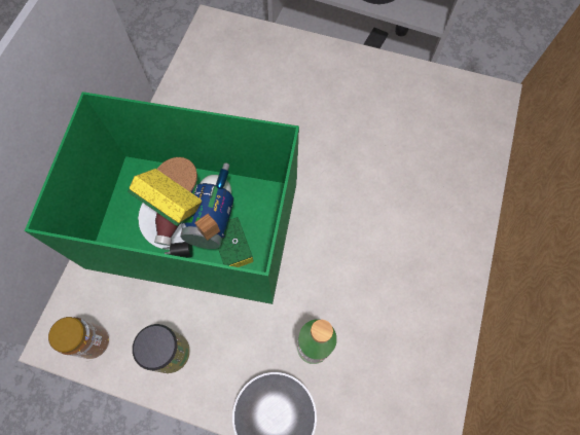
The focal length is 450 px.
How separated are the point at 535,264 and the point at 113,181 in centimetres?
79.8

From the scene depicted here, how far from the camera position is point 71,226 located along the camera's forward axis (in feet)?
2.65

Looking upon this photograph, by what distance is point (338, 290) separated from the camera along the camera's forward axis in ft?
2.87

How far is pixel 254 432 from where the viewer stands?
2.539ft

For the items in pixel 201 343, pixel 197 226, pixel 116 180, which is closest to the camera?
pixel 197 226

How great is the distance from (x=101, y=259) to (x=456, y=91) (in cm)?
83.9

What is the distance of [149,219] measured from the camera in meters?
0.91

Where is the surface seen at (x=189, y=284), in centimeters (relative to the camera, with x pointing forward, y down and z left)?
(83.3, 12.4, 18.6)

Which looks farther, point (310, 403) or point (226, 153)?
point (226, 153)

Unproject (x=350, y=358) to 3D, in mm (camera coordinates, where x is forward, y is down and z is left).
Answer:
(830, 259, -110)

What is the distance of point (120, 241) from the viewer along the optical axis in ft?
2.98

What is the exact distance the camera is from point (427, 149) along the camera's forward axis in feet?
3.25

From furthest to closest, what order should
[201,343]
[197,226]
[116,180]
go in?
[116,180] > [201,343] > [197,226]

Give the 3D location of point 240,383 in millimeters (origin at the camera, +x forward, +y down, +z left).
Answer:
(812, 299, 90)

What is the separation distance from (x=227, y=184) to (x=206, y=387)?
379mm

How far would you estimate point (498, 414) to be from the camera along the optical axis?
0.68 m

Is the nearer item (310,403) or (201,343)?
(310,403)

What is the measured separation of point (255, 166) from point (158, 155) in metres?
0.21

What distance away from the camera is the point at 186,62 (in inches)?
42.38

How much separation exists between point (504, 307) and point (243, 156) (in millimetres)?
541

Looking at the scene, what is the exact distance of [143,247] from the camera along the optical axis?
90.3cm

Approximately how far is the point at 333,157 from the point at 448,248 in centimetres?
30.2
